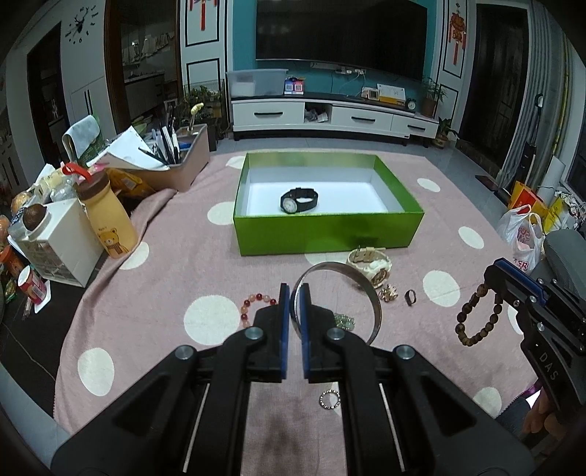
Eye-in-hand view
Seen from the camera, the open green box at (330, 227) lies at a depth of 0.297 m.
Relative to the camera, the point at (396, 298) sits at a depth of 0.274 m.
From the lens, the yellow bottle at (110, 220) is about 0.266 m away.
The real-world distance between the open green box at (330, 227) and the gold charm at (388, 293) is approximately 0.119 m.
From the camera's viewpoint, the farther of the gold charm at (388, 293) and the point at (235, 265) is the point at (235, 265).
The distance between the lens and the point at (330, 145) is 1.785 m.
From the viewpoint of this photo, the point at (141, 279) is 0.276 m away.
